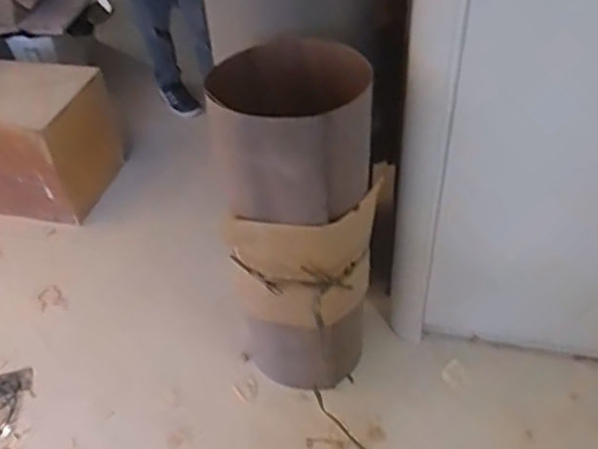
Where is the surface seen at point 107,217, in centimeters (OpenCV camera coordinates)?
(-68.6, -2.2, 225.3)

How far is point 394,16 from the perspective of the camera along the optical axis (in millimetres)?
1782

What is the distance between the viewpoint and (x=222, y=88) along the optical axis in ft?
4.266

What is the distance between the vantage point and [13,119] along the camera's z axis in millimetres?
2021

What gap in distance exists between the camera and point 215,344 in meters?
1.799

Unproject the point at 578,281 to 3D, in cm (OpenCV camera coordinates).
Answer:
(66.8, 13.8, 152.2)

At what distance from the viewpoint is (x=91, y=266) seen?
2.117 metres

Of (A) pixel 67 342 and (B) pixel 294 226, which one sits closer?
(B) pixel 294 226

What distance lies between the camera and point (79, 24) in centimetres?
270.3

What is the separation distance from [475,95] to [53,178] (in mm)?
1430

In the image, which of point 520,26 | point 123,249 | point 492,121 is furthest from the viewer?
point 123,249

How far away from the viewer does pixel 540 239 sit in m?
1.494

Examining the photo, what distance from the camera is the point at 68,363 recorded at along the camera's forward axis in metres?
1.781

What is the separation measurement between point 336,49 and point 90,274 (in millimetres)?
1249

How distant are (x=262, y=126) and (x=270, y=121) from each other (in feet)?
0.070

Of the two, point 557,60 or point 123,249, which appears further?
point 123,249

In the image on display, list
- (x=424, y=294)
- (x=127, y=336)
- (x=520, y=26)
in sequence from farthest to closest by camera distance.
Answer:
(x=127, y=336), (x=424, y=294), (x=520, y=26)

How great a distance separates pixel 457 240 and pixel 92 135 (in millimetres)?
1328

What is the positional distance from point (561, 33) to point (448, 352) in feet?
2.821

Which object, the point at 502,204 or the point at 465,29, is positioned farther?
the point at 502,204

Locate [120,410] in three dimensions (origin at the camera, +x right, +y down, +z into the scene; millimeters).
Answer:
(-484, 504, 1663)

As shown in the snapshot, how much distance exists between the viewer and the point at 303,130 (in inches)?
43.86

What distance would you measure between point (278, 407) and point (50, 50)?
1.803 metres
